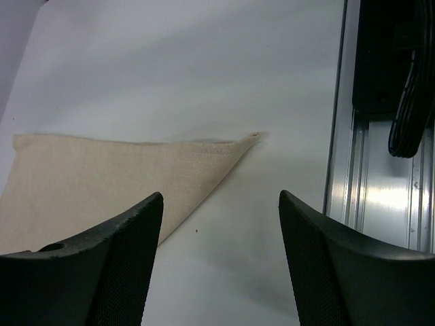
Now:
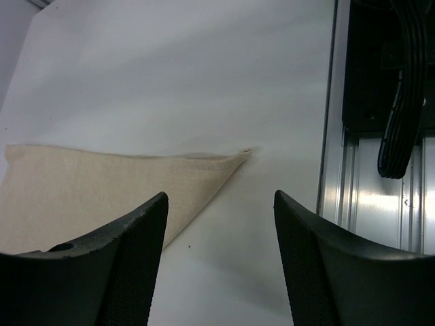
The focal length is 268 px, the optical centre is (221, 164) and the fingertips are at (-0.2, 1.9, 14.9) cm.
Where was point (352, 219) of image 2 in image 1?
[360, 203]
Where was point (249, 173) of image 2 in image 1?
[257, 157]
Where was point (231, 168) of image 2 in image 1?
[239, 152]
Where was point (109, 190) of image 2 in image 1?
[116, 177]
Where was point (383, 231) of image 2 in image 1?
[391, 215]
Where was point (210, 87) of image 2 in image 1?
[218, 74]
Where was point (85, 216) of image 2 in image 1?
[93, 203]
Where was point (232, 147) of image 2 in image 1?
[240, 131]
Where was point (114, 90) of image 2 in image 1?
[120, 79]
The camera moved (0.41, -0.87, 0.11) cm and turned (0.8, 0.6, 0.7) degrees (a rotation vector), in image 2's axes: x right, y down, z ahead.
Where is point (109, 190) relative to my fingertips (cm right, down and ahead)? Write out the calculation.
Same point in image 1: (116, 177)
Lens distortion: small
Without the rotation = (116, 177) rotated by (-0.8, -0.6, -0.7) degrees = (113, 182)
Shift in y = 182 - 190 = -8 px, too small to triangulate
Estimated depth ~ 28.2 cm
Right of the camera = (x - centre x) * depth / focal length = (109 - 221) * 28.2 / 268 = -11.8 cm
Down from the camera = (y - centre y) * depth / focal length = (190 - 164) * 28.2 / 268 = 2.7 cm
From the fingertips = (right, down, depth) - fingertips = (-11.8, 2.7, 28.2) - (-0.2, 1.9, 14.9) = (-11.6, 0.8, 13.3) cm
Would closing now pinch that exact spot? no
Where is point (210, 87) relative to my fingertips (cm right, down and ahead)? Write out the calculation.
Same point in image 1: (218, 74)
Lens distortion: small
Without the rotation = (218, 74) rotated by (-0.8, -0.6, -0.7) degrees = (214, 78)
Shift in y = 78 - 87 = -9 px, too small to triangulate
Estimated depth ~ 24.1 cm
Right of the camera = (x - centre x) * depth / focal length = (210 - 221) * 24.1 / 268 = -1.0 cm
Down from the camera = (y - centre y) * depth / focal length = (87 - 164) * 24.1 / 268 = -6.9 cm
From the fingertips = (right, down, depth) - fingertips = (-1.0, -6.9, 24.1) - (-0.2, 1.9, 14.9) = (-0.8, -8.8, 9.2) cm
Would closing now pinch that exact spot? no
